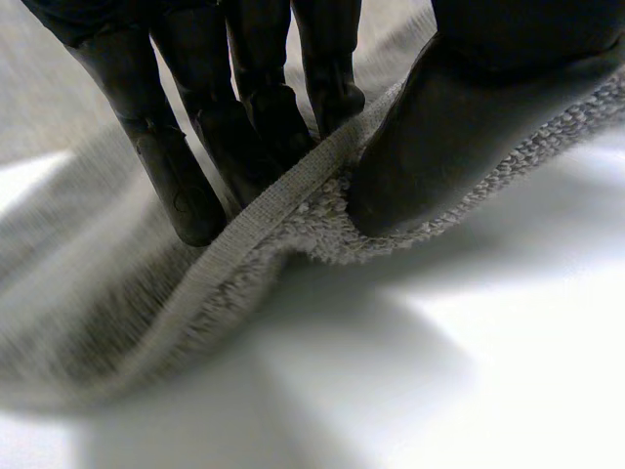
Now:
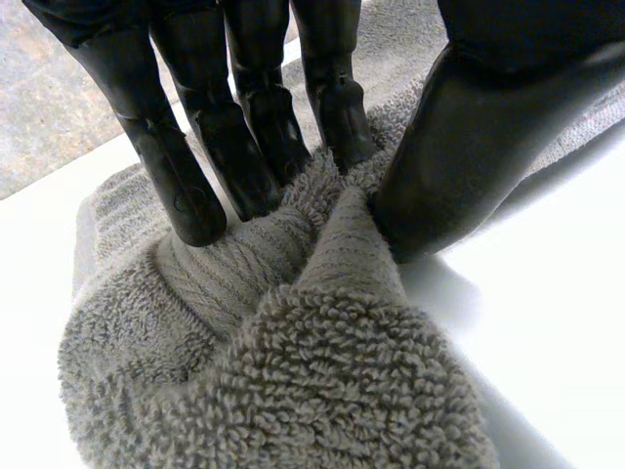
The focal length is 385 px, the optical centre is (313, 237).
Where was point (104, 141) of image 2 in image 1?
out of view
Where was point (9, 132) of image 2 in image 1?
out of view
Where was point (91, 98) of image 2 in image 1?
out of view
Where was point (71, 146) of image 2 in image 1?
out of view
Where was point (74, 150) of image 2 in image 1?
out of view
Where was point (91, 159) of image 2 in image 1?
out of view
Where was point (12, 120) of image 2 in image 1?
out of view
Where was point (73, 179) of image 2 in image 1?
out of view
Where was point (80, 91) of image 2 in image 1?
out of view
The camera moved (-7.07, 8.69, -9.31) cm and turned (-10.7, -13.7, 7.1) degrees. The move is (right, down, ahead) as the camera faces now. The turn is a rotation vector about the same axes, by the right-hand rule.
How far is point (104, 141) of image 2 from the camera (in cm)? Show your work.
Same point in image 1: out of view, so can't triangulate
Depth ≈ 59.3 cm
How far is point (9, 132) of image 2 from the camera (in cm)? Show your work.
Same point in image 1: out of view, so can't triangulate
Depth ≈ 53.7 cm
